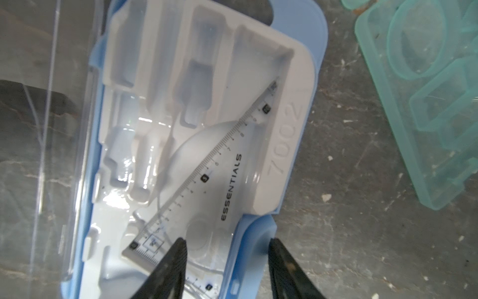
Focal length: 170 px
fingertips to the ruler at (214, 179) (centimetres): 4
